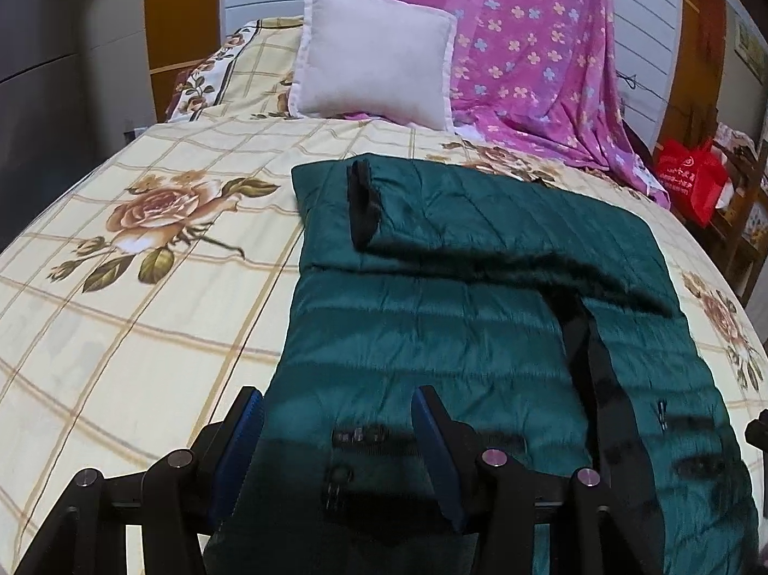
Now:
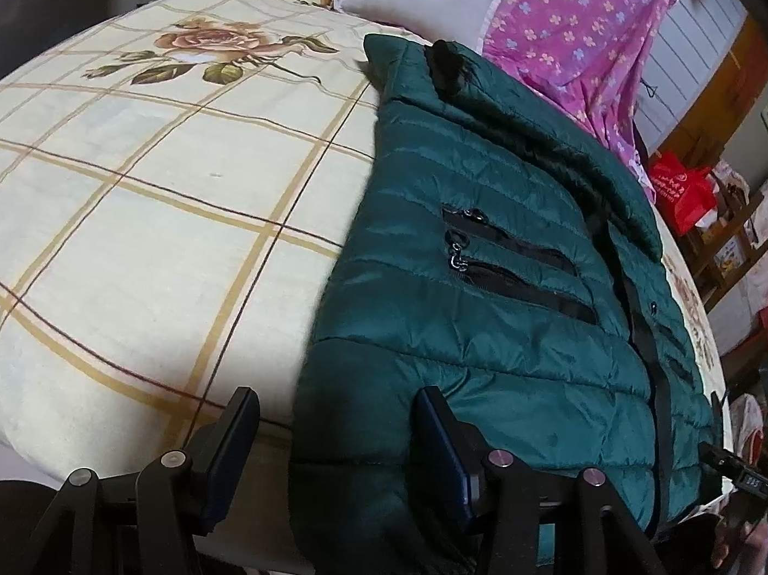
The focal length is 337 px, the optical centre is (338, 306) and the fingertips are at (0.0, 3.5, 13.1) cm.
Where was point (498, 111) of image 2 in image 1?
[421, 248]
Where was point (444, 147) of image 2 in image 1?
[350, 332]
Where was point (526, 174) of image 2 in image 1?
[472, 312]
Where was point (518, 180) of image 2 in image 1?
[453, 336]
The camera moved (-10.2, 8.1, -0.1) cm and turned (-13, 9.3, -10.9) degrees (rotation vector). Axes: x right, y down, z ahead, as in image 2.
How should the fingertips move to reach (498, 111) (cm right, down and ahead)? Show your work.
Same point in image 1: (421, 248)
Lens distortion: too large to triangulate
Depth ≈ 23.0 cm
Right of the camera ≈ 13.8 cm
Down from the camera ≈ -16.9 cm
From the fingertips = (right, down, depth) − fingertips = (13.8, -16.9, 23.0) − (0.0, 3.5, 13.1) = (13.8, -20.4, 9.9) cm
Would the fingertips close on that exact spot? no
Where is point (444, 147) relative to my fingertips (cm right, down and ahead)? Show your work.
Same point in image 1: (350, 332)
Lens distortion: too large to triangulate
Depth ≈ 21.6 cm
Right of the camera ≈ 7.7 cm
Down from the camera ≈ -11.6 cm
From the fingertips = (right, down, depth) − fingertips = (7.7, -11.6, 21.6) − (0.0, 3.5, 13.1) = (7.7, -15.1, 8.5) cm
Would the fingertips close on that exact spot? no
